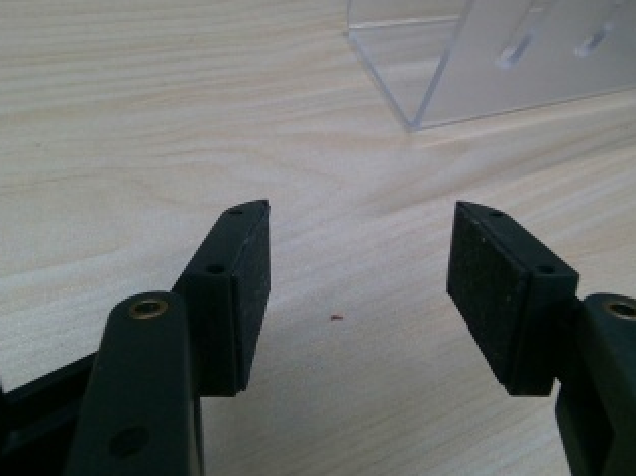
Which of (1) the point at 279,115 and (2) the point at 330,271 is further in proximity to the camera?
(1) the point at 279,115

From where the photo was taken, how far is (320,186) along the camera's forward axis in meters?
0.149

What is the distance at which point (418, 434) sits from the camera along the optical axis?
11.2 cm

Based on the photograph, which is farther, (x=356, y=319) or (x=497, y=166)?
(x=497, y=166)

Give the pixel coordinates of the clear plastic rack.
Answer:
(554, 57)

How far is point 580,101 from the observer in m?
0.197

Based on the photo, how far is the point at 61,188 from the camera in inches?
5.27

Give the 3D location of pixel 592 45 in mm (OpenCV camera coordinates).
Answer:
(105, -74, 162)

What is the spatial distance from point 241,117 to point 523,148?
112 mm

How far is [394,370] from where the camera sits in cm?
12.0

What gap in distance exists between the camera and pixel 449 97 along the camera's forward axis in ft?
0.515

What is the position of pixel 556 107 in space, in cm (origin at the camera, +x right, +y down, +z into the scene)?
(10.7, -5.8, 19.1)

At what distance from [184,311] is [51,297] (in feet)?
0.224

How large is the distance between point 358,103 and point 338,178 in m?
0.040

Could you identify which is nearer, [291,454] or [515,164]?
[291,454]

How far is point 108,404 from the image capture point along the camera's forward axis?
5.2 centimetres

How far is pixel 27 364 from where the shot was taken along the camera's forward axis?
108 mm

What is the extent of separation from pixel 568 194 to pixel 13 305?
0.185m
